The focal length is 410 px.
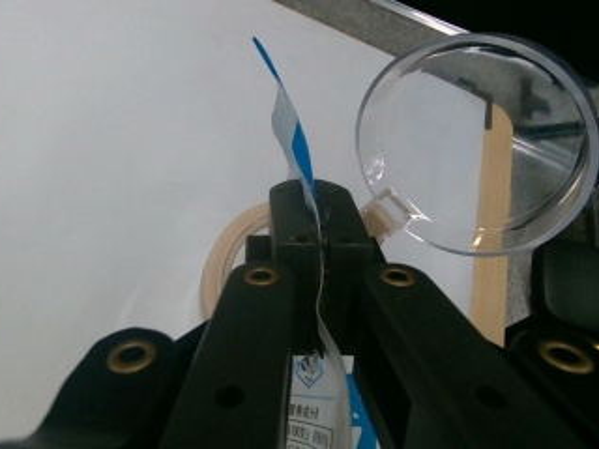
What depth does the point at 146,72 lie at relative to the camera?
11.34 inches

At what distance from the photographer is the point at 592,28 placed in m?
1.14

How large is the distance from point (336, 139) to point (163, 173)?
13.4 centimetres

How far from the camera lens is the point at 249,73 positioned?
316 mm

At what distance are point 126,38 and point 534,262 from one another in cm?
41.7

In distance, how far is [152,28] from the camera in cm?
30.3

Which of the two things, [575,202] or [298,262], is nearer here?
[298,262]

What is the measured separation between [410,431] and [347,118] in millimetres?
294

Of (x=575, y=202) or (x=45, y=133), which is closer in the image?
(x=575, y=202)

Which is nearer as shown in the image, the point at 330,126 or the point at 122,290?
the point at 122,290

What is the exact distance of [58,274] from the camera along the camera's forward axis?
0.22m

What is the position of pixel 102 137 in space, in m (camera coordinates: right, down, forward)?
(-0.130, -0.057, 0.260)

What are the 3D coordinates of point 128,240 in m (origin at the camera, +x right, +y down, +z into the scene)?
(-0.104, 0.010, 0.242)

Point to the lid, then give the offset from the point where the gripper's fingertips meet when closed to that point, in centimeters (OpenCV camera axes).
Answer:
(482, 141), offset (16.2, -6.9, 26.1)

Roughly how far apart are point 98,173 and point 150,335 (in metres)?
0.22

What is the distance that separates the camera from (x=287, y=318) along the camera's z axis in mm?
67

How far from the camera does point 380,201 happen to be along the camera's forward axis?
17.6 centimetres

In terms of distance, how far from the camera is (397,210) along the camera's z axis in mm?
176
